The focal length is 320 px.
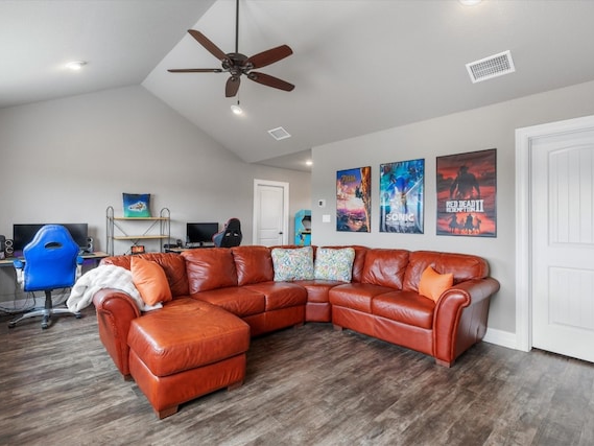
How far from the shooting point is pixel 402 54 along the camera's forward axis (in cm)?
303

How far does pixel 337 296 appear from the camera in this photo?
11.3 ft

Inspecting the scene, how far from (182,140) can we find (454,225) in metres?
4.79

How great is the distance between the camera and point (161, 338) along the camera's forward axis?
1959 millimetres

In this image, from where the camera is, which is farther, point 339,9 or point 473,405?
point 339,9

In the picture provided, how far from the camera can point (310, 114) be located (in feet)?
14.5

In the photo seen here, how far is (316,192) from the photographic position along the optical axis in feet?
17.1

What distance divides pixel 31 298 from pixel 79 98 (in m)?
2.96

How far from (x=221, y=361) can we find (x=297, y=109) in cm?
345

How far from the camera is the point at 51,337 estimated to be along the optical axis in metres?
3.20

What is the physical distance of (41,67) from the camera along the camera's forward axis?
328cm

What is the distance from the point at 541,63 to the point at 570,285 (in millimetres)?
1990

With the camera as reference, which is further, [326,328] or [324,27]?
[326,328]

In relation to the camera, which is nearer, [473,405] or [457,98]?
[473,405]

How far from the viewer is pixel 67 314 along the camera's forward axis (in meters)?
3.96

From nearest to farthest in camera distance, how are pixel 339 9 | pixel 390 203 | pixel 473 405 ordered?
1. pixel 473 405
2. pixel 339 9
3. pixel 390 203

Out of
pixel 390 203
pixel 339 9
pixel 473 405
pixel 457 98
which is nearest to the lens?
pixel 473 405

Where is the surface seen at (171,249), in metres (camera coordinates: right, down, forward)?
(-2.14, 0.44, 5.38)

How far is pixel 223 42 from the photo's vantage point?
365 centimetres

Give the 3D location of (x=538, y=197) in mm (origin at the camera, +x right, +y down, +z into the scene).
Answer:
(2334, -243, 3047)

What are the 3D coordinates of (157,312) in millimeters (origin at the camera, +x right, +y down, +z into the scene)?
(-1080, 693, 2438)

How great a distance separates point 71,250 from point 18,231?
123 cm

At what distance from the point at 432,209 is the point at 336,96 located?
181 centimetres
